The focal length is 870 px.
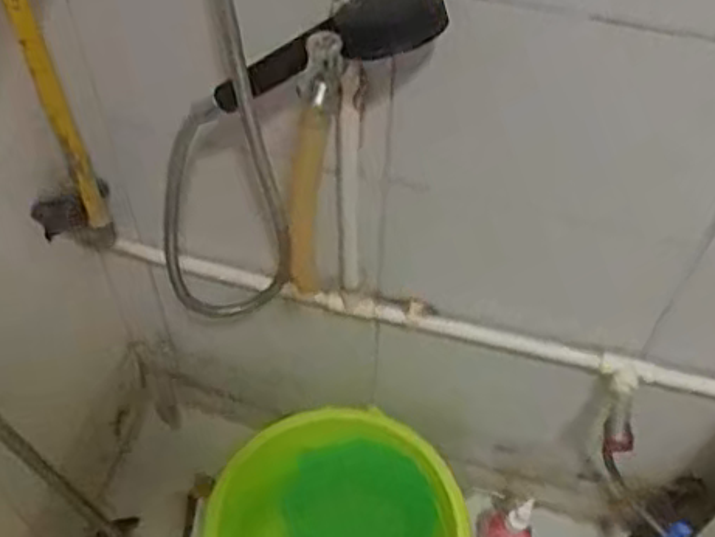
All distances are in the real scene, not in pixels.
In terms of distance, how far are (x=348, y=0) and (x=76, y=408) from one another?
94.2cm

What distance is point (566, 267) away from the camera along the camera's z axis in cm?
95.5

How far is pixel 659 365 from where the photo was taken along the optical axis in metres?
1.027

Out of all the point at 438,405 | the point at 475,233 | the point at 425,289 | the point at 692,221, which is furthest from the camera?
the point at 438,405

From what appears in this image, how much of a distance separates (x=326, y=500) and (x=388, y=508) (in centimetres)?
8.3

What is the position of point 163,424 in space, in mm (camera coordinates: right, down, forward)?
(-325, 261, 1450)

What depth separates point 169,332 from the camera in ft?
4.275

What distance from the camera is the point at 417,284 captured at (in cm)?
103.5

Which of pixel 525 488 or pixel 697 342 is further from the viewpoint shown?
pixel 525 488

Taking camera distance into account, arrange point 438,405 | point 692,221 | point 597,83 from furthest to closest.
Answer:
point 438,405, point 692,221, point 597,83

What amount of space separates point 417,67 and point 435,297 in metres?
0.348

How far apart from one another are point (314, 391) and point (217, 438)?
19.9 centimetres

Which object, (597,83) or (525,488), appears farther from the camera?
(525,488)

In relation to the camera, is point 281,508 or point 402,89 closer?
point 402,89

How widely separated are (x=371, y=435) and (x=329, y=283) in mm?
243

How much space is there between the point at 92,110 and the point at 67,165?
130mm

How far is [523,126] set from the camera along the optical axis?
0.793m

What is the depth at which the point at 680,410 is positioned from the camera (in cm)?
107.2

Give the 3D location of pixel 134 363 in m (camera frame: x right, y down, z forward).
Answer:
(-0.349, 0.149, 1.356)

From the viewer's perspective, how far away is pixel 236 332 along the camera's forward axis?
1313mm

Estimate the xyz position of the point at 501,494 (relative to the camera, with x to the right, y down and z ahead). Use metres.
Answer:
(0.236, 0.369, 1.414)

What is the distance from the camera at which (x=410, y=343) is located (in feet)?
4.368

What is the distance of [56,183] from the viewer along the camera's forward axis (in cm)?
102.7
